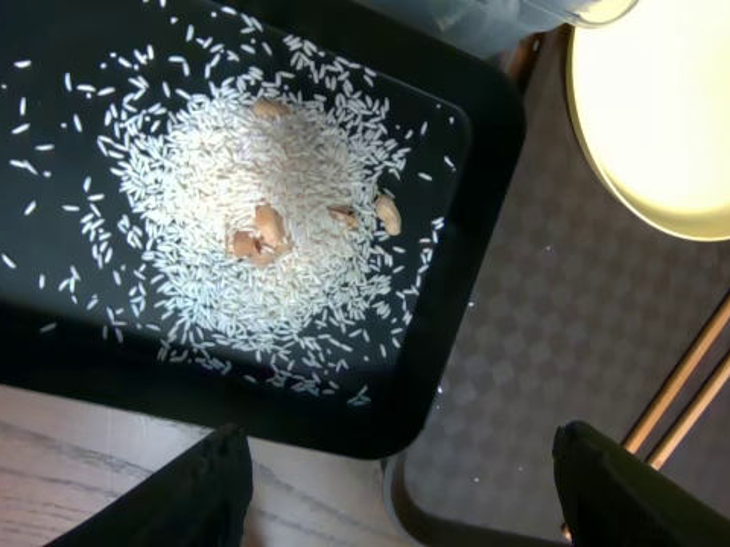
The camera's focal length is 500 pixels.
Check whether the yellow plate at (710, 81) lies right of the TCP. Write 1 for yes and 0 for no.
1
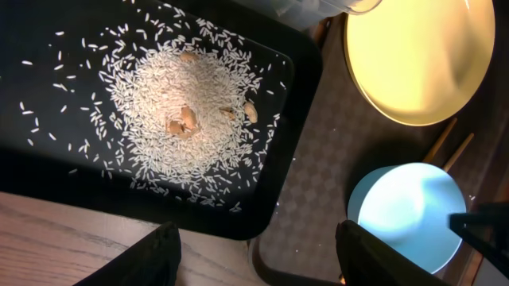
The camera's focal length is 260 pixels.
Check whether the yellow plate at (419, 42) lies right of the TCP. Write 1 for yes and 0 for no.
1
